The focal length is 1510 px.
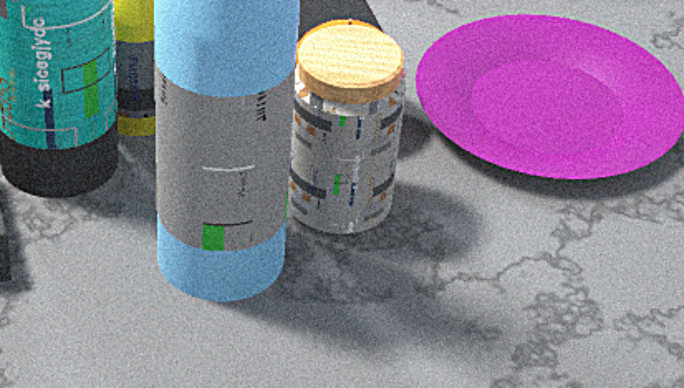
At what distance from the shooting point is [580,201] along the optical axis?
965mm

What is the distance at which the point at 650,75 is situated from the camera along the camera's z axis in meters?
1.05

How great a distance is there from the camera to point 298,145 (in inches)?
35.05

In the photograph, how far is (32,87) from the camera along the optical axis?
0.88 m

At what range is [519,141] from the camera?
100.0 centimetres

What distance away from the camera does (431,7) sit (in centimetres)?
111.7

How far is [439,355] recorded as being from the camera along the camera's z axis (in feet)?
2.81
